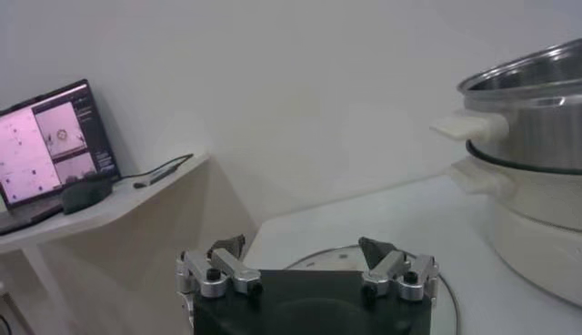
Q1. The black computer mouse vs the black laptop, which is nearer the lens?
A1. black computer mouse

